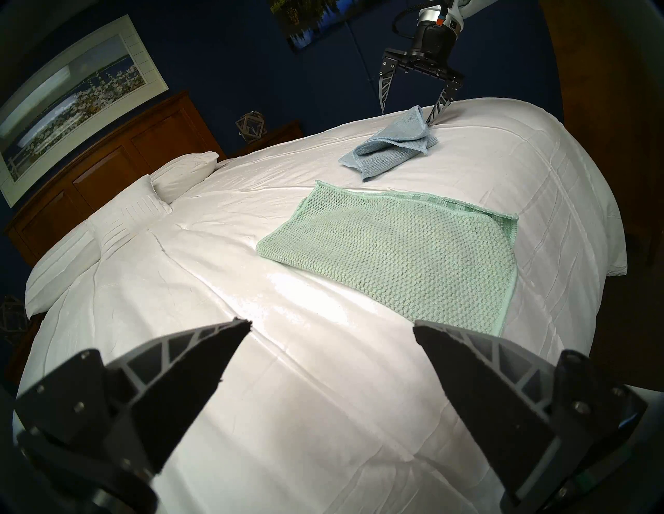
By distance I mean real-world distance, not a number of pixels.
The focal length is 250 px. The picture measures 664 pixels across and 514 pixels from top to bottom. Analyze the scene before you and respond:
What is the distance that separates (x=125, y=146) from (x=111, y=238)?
957mm

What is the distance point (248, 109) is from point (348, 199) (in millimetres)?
2059

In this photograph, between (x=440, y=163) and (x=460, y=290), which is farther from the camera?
(x=440, y=163)

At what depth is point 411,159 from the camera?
0.367m

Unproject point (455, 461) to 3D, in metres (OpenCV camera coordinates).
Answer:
(0.093, 0.153, 0.159)

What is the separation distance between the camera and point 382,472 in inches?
5.60

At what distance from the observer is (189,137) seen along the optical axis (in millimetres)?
1738

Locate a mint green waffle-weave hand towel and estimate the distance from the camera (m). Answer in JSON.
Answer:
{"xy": [395, 258], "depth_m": 0.228}

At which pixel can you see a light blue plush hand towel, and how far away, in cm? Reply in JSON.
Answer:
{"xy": [392, 143], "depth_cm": 37.4}

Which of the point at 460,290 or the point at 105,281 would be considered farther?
the point at 105,281

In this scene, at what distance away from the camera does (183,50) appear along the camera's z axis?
1562 millimetres

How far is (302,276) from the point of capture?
0.260m

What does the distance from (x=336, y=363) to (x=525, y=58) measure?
136.6 centimetres

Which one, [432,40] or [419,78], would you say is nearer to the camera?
[432,40]

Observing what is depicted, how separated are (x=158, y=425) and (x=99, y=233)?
134.1 cm

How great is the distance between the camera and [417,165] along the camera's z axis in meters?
0.343

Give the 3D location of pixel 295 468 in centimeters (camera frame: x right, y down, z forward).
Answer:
(-2.2, 13.3, 13.9)

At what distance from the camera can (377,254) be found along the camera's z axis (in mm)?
238

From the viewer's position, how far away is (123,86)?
142.1 cm
